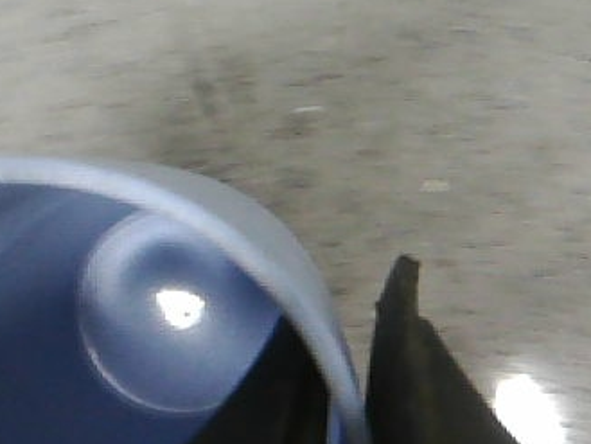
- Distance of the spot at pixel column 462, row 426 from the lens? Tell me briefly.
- Looks like 0.090m.
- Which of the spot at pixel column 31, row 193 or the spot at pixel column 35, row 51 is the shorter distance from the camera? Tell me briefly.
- The spot at pixel column 31, row 193, it seems.
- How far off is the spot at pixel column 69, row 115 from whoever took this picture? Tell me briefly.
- 0.264m or so.
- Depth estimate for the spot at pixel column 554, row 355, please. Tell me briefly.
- About 0.250m from the camera.
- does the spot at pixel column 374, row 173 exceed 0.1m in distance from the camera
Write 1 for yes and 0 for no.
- 1
